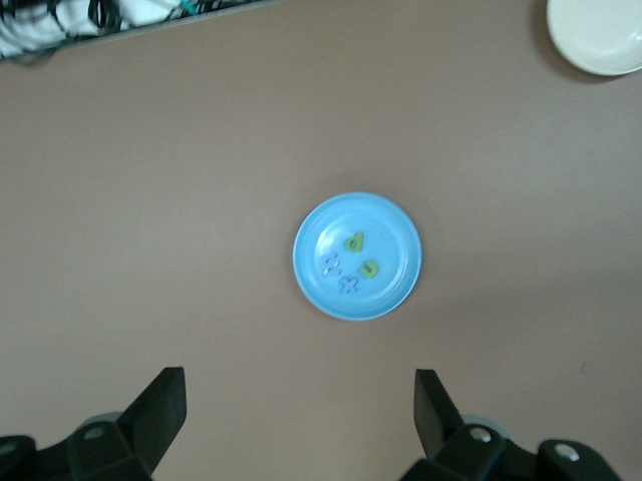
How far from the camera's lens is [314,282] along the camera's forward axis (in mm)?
628

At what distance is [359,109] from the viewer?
24.92 inches

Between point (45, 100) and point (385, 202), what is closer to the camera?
point (385, 202)

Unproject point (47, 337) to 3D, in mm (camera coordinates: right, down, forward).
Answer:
(-476, 159, 662)

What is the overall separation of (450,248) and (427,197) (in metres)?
0.09

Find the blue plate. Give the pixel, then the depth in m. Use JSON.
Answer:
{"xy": [386, 226], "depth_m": 0.625}

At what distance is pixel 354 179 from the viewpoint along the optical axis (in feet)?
2.08

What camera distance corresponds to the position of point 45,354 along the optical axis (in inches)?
26.10

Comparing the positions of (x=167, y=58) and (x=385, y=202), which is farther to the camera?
(x=167, y=58)

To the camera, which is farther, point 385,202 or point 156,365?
point 156,365

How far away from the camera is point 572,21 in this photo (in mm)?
606

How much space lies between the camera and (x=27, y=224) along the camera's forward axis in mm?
661

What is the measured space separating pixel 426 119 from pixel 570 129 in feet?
0.75

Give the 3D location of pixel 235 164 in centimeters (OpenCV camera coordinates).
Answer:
(-14.7, -13.2, 64.3)

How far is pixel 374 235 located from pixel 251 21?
41.0 centimetres

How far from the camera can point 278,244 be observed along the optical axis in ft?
2.10

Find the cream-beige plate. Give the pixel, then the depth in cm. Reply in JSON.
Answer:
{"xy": [601, 35], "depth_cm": 60.6}

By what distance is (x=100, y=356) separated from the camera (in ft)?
2.16

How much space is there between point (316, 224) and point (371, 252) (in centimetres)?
9.9
